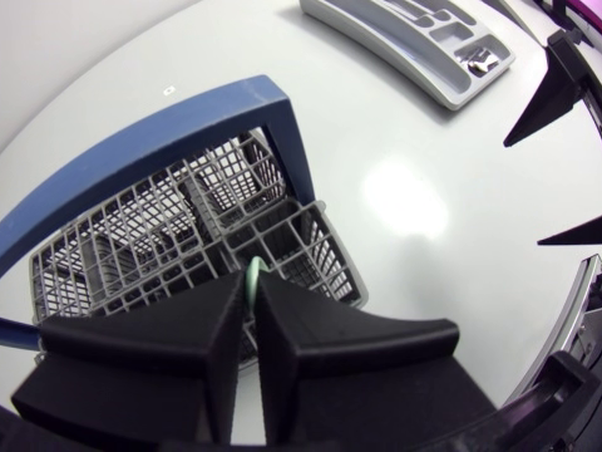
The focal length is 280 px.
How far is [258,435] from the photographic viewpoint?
0.218 m

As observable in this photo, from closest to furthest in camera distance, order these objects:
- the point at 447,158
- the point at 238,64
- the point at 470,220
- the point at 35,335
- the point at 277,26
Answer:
the point at 35,335, the point at 470,220, the point at 447,158, the point at 238,64, the point at 277,26

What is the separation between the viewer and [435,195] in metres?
0.296

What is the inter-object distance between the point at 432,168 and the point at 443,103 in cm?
9.6

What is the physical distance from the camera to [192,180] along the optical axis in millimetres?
178

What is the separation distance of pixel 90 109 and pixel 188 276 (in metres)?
0.437

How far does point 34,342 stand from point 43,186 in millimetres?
147

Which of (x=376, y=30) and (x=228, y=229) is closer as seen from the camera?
(x=228, y=229)

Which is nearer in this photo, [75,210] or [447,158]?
[75,210]

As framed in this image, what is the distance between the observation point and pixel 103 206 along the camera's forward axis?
0.547 feet

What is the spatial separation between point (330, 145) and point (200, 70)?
0.812 ft

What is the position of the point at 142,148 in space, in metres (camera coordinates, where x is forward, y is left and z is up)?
(0.069, 0.044, 0.022)

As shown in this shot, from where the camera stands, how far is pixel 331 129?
32.8 cm

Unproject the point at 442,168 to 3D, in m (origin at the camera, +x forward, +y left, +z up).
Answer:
(0.306, -0.171, 0.063)

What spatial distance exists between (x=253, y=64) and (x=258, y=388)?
42.1 cm

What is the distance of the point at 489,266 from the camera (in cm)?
26.6

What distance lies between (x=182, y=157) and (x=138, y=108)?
38.5 centimetres

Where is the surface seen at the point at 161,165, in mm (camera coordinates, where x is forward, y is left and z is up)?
(74, 40, 18)

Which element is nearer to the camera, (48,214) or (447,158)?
(48,214)

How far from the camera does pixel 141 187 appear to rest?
0.175m

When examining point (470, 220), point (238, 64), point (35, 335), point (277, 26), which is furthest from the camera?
point (277, 26)

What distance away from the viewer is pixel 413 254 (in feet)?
0.903

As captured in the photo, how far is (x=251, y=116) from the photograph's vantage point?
82 mm
